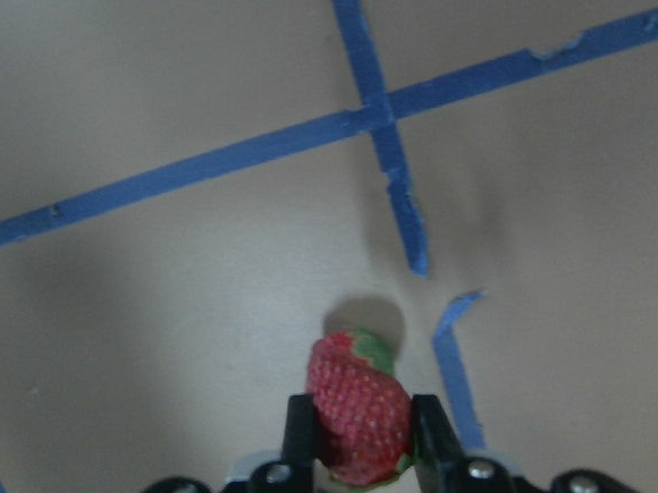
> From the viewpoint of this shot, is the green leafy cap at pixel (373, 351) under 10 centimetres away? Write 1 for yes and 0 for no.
0
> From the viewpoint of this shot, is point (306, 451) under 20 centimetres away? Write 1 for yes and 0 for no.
1
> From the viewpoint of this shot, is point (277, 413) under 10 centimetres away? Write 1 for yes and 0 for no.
0
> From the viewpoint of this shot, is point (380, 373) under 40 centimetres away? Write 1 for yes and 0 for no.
1
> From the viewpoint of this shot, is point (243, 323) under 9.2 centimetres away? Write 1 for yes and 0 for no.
0
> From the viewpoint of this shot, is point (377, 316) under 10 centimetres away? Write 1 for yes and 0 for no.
0
